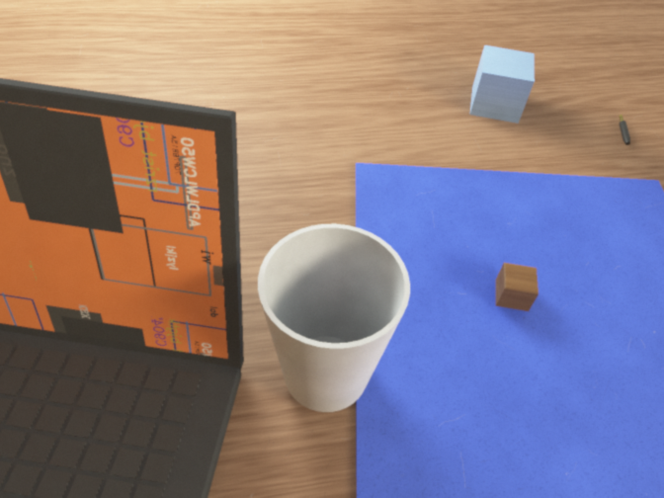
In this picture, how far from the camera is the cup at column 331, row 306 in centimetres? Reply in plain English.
Roughly 39.4 cm.
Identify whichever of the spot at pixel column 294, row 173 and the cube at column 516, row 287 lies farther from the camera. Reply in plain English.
The spot at pixel column 294, row 173 is the farther one.
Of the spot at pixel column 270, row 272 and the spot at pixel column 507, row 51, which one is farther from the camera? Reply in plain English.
The spot at pixel column 507, row 51 is further.
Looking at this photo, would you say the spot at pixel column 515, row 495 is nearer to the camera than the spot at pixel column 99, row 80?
Yep.
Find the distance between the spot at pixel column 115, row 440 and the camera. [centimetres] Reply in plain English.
That's 35.6 cm.
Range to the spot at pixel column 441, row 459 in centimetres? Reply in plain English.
Close to 36.8 cm.
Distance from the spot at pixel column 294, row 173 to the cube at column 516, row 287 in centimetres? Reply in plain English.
My estimate is 23.1 cm.
